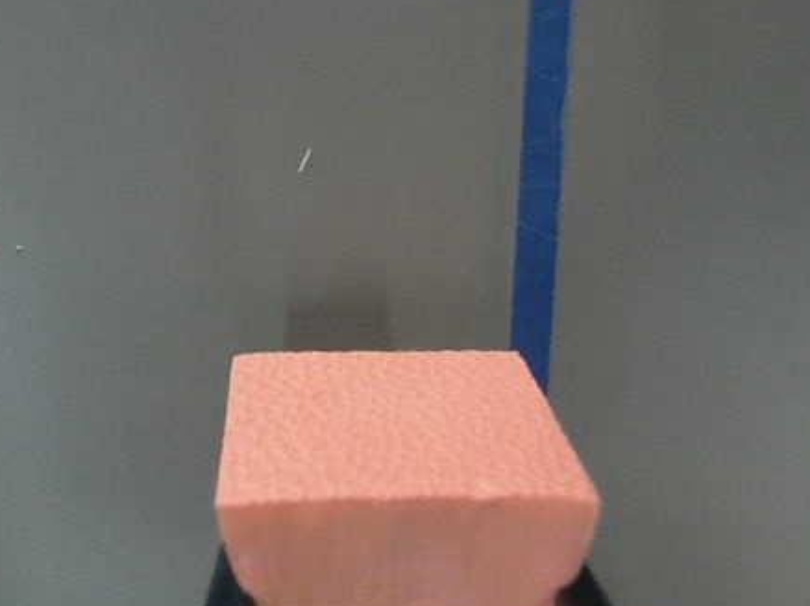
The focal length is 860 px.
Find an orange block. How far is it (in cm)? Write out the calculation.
Location: (407, 499)
Opposite edges: (222, 533), (592, 533)
Size in the image = 592 - 222 = 370 px
Real size ~ 5.7 cm
Depth = focal length * real size / size in the image = 860 * 5.7 / 370 = 13.2 cm
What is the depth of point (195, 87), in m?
0.197
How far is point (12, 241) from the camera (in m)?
0.202
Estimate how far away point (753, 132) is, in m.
0.199
